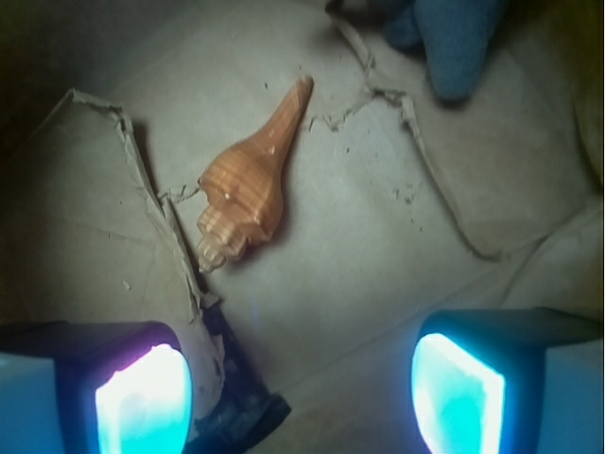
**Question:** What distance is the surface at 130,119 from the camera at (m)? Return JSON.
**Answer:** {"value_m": 0.153}

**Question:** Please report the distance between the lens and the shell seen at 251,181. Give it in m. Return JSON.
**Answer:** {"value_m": 0.119}

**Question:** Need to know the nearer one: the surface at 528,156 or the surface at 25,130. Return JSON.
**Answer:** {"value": "surface at 528,156"}

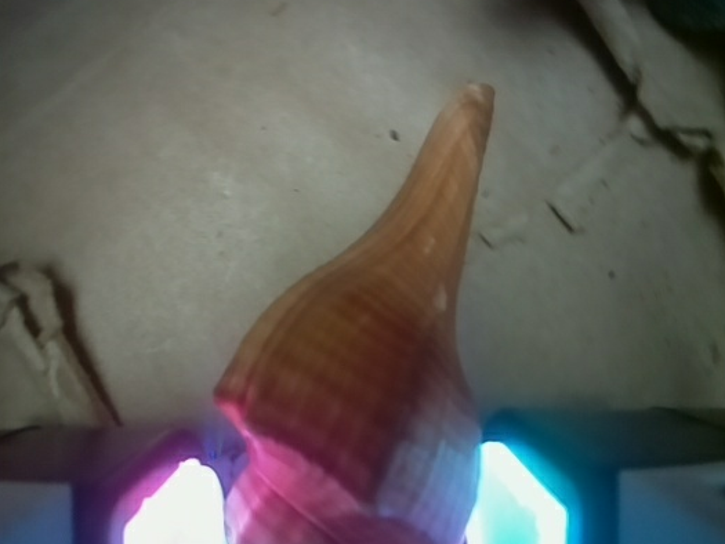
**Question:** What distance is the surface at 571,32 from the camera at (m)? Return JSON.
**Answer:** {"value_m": 0.088}

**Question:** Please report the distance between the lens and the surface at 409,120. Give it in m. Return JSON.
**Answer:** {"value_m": 0.083}

